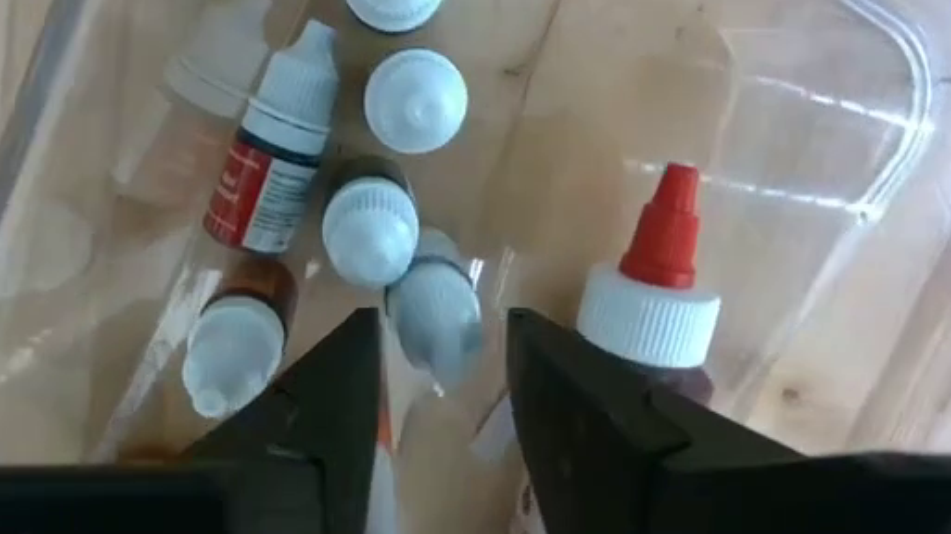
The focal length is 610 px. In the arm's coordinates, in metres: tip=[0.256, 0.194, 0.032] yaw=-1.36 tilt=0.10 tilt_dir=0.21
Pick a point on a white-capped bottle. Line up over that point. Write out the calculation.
White-capped bottle: pixel (436, 305)
Going straight down, the gripper lands at: (456, 340)
Error right in the picture ≈ -0.004 m
Error up in the picture ≈ 0.007 m
Picture right, in the arm's axes = (cos(yaw), sin(yaw)) = (cos(-1.36), sin(-1.36)) = (0.209, -0.978)
Picture up, in the arm's axes = (-sin(yaw), cos(yaw)) = (0.978, 0.209)
Move = error right × picture right + error up × picture up = -0.004 × (0.209, -0.978) + 0.007 × (0.978, 0.209) = (0.006, 0.005) m
Goal = tip + move = (0.256, 0.194) + (0.006, 0.005) = (0.262, 0.199) m
Distance to move = √(0.006² + 0.005²) = 0.008 m
Lined up before the move (within 0.02 m)? 0.008 < 0.02, so yes
